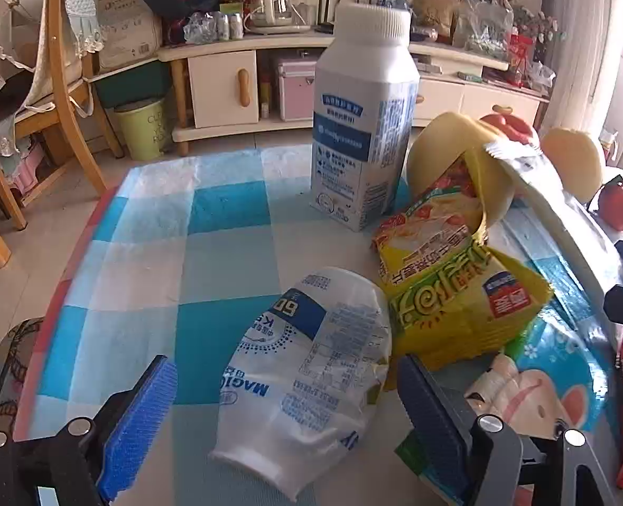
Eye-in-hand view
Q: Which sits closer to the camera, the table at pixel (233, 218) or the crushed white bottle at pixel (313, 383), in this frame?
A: crushed white bottle
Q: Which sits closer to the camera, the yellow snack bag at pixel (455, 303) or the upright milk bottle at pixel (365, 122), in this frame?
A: yellow snack bag
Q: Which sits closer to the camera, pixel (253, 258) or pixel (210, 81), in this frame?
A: pixel (253, 258)
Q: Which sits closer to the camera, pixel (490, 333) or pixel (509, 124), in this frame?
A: pixel (490, 333)
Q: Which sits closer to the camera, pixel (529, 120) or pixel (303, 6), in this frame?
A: pixel (303, 6)
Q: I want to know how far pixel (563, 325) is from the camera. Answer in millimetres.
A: 156
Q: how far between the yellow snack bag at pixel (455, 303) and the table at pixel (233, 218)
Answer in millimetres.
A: 151
